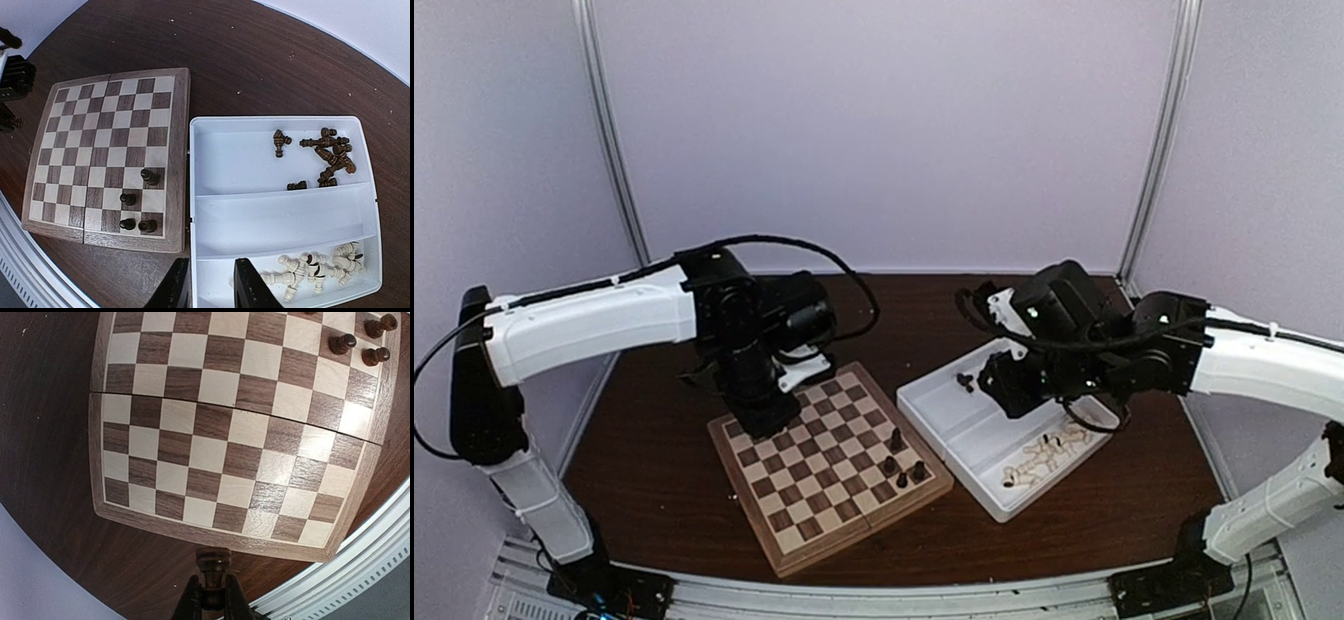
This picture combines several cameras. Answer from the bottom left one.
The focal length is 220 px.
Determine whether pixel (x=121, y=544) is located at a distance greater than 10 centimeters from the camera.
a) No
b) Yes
b
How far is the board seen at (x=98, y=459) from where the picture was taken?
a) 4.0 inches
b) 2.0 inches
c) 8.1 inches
c
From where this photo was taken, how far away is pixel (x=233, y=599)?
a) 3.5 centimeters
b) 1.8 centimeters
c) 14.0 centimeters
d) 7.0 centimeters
d
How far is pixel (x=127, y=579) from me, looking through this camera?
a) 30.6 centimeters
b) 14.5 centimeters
a
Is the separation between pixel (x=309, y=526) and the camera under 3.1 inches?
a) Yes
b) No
b
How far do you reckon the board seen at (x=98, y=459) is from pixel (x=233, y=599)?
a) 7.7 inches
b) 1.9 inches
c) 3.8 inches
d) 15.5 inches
a
